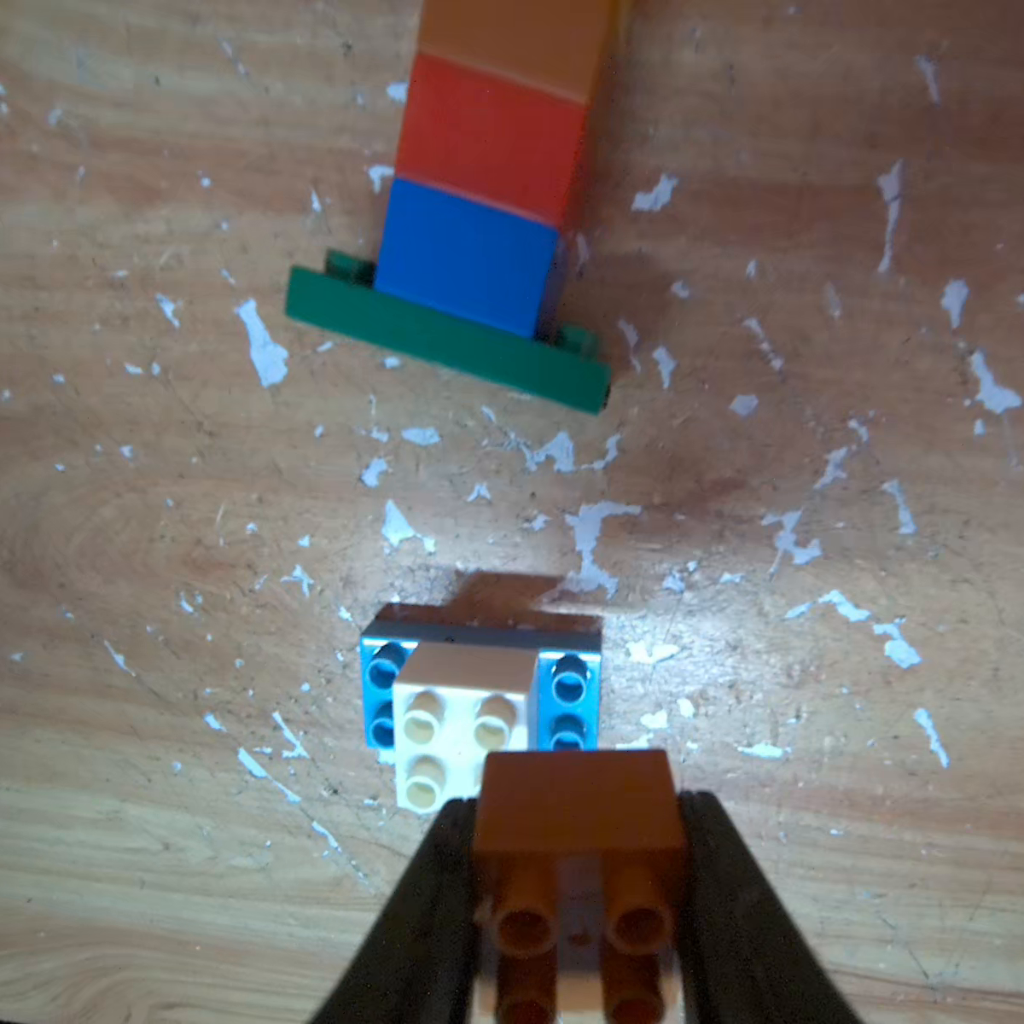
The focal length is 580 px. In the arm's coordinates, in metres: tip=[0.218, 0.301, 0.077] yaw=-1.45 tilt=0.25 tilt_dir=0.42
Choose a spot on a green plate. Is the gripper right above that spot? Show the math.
Green plate: at (442, 342)
Spot straight below the gripper: (583, 826)
Error right in the picture ≈ -0.030 m
Error up in the picture ≈ 0.073 m
Picture right, in the arm's axes = (cos(yaw), sin(yaw)) = (cos(-1.45), sin(-1.45)) = (0.121, -0.993)
Picture up, in the arm's axes = (-sin(yaw), cos(yaw)) = (0.993, 0.121)
Move = error right × picture right + error up × picture up = -0.030 × (0.121, -0.993) + 0.073 × (0.993, 0.121) = (0.069, 0.039) m
Target = tip + move = (0.218, 0.301) + (0.069, 0.039) = (0.287, 0.340) m
Length of the move = √(0.069² + 0.039²) = 0.079 m
Lined up (within 0.02 m)? 0.079 ≥ 0.02, so no
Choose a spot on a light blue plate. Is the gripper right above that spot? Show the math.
Light blue plate: at (378, 701)
Spot straight below the gripper: (583, 826)
Error right in the picture ≈ -0.059 m
Error up in the picture ≈ -0.013 m, after correcting for the viewing angle (in raw pixels, the point is above the landing spot)
Picture right, in the arm's axes = (cos(yaw), sin(yaw)) = (cos(-1.45), sin(-1.45)) = (0.121, -0.993)
Picture up, in the arm's axes = (-sin(yaw), cos(yaw)) = (0.993, 0.121)
Move = error right × picture right + error up × picture up = -0.059 × (0.121, -0.993) + (-0.013) × (0.993, 0.121) = (-0.020, 0.057) m
Target = tip + move = (0.218, 0.301) + (-0.020, 0.057) = (0.198, 0.358) m
Length of the move = √((-0.020)² + 0.057²) = 0.060 m
Lined up (within 0.02 m)? 0.060 ≥ 0.02, so no
